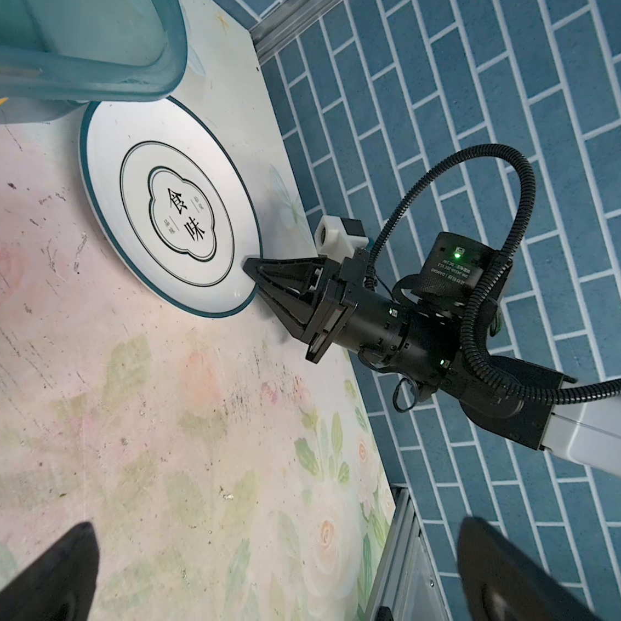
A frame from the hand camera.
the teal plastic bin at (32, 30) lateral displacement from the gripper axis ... Left 0.156 m
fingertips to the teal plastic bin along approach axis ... 0.224 m
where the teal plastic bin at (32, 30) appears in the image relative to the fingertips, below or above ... Above
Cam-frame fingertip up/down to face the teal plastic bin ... Up
